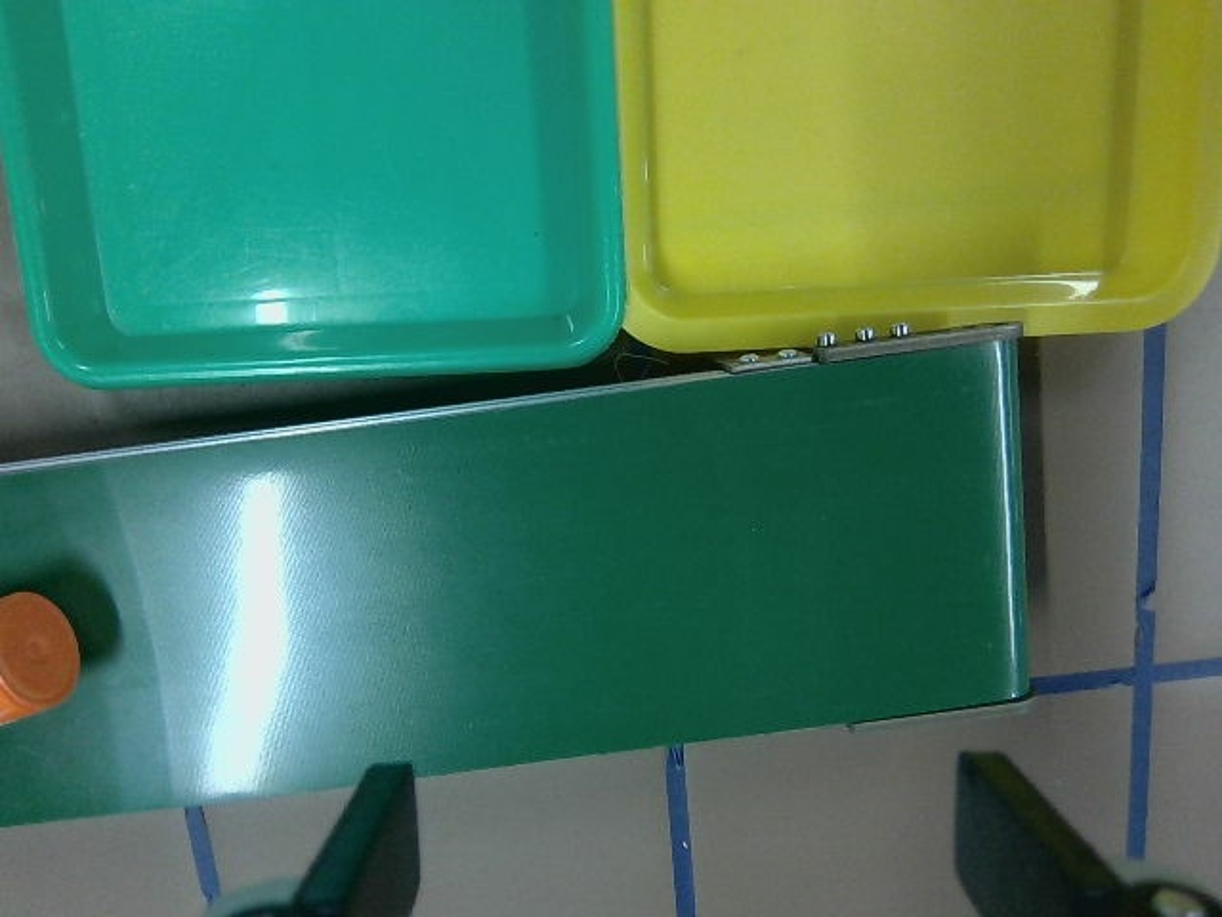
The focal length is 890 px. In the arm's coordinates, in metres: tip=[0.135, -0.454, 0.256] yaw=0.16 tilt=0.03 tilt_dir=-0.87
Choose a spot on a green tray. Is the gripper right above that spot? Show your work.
Green tray: at (273, 186)
Where the gripper would land: (637, 536)
Error right in the image ≈ -0.153 m
Error up in the image ≈ 0.146 m
Image right, in the arm's axes = (cos(yaw), sin(yaw)) = (cos(0.16), sin(0.16)) = (0.987, 0.159)
Image up, in the arm's axes = (-sin(yaw), cos(yaw)) = (-0.159, 0.987)
Move = error right × image right + error up × image up = -0.153 × (0.987, 0.159) + 0.146 × (-0.159, 0.987) = (-0.174, 0.120) m
Goal = tip + move = (0.135, -0.454) + (-0.174, 0.120) = (-0.039, -0.334) m
Length of the move = √((-0.174)² + 0.120²) = 0.211 m
Lined up (within 0.02 m)? 0.211 ≥ 0.02, so no
